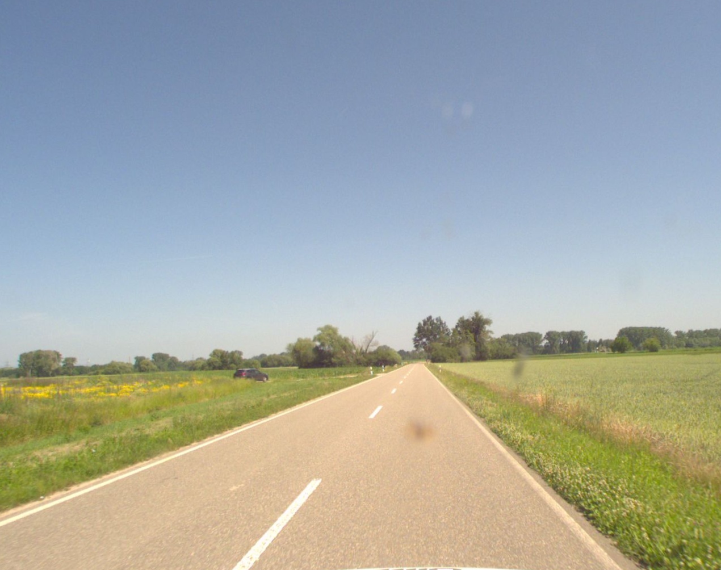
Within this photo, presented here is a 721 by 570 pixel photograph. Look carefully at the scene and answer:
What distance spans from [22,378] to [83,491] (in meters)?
51.9

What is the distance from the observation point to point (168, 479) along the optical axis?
752 centimetres

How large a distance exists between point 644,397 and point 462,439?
1077 cm

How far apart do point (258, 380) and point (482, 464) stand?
54768 mm

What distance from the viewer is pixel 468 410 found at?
53.6ft

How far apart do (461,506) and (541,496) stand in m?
0.95

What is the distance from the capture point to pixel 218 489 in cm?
667

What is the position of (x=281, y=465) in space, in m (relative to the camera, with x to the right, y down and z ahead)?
(-1.17, 2.67, 8.09)

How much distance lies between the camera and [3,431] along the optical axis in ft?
51.0

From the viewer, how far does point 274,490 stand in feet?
21.3

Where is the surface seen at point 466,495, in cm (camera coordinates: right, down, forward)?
(120, 233, 588)

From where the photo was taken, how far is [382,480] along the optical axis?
6.89m

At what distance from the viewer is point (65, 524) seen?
542cm

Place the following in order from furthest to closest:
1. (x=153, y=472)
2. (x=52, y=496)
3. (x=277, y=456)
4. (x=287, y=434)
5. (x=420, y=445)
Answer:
(x=287, y=434)
(x=420, y=445)
(x=277, y=456)
(x=153, y=472)
(x=52, y=496)

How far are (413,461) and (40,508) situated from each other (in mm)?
4760

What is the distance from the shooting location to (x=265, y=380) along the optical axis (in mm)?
64330

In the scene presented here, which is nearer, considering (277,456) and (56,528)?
(56,528)

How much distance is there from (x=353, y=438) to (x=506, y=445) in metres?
3.16

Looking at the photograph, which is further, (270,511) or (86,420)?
(86,420)

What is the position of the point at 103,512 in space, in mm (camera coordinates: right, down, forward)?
(-2715, 2388, 5847)

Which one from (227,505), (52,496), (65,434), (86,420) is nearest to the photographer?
(227,505)

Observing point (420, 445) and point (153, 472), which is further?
point (420, 445)

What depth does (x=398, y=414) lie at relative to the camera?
1557 cm
